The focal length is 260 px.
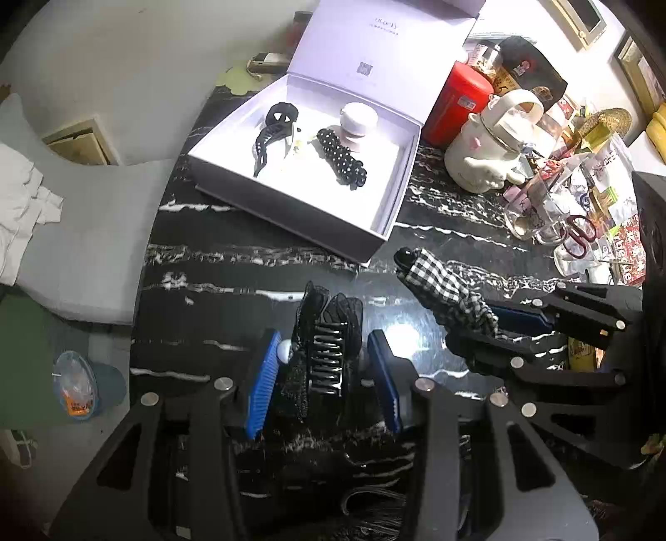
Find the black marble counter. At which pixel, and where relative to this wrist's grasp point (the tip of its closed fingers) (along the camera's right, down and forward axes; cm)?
(249,266), offset (-7.7, -3.5, 12.3)

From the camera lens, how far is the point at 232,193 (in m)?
0.255

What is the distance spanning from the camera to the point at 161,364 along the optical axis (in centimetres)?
19.9

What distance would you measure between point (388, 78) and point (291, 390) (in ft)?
1.280

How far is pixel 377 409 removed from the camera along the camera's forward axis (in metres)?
0.222

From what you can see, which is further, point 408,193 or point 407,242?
point 408,193

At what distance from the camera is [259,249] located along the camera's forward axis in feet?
0.862

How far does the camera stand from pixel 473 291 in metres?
0.295

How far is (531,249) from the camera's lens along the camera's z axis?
35.8 centimetres

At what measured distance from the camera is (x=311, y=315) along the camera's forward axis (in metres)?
0.109

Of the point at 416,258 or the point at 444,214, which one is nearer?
the point at 416,258

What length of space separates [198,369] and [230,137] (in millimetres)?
273

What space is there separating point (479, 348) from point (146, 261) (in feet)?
1.009

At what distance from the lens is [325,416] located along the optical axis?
211 millimetres

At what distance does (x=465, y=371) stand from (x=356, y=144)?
1.070ft

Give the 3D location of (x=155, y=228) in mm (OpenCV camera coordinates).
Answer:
(-197, -44, 248)

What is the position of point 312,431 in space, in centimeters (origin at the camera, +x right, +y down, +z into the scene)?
(-1.2, 15.5, 20.4)

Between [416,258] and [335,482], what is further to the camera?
[335,482]
